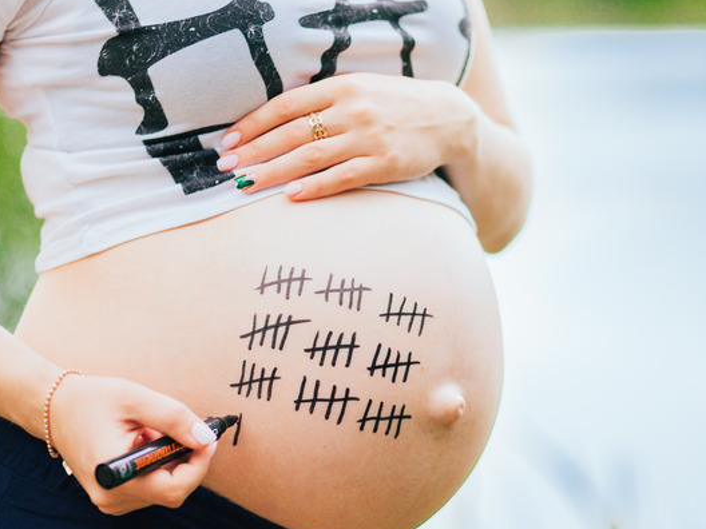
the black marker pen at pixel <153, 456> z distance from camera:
90 centimetres
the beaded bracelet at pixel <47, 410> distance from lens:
95 centimetres
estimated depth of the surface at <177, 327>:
102 centimetres
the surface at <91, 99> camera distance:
103 centimetres
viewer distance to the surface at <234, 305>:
102 centimetres
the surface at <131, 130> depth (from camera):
103 centimetres
